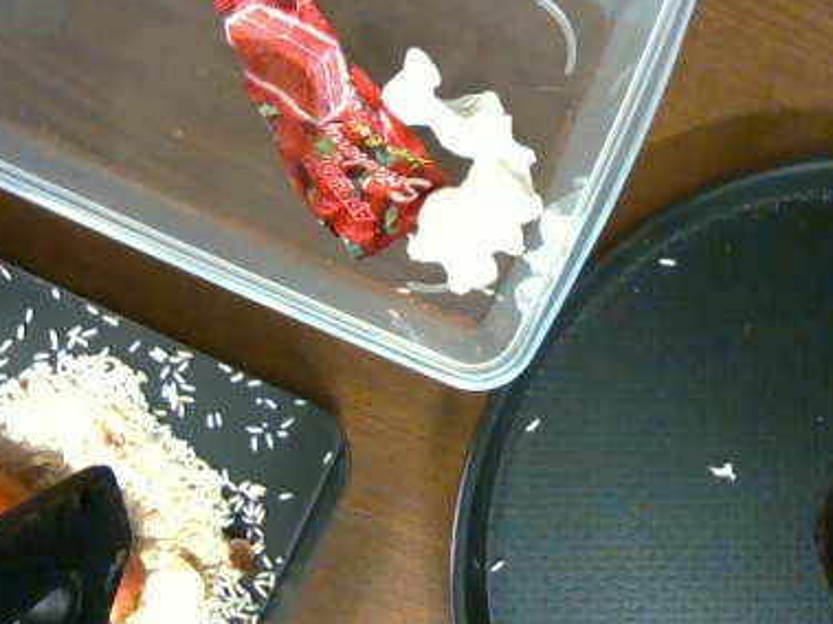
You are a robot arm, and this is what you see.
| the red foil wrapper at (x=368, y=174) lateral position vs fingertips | left: 5 centimetres |
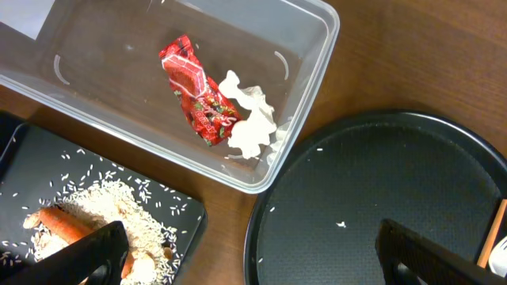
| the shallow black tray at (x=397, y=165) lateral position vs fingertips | right: 18 centimetres |
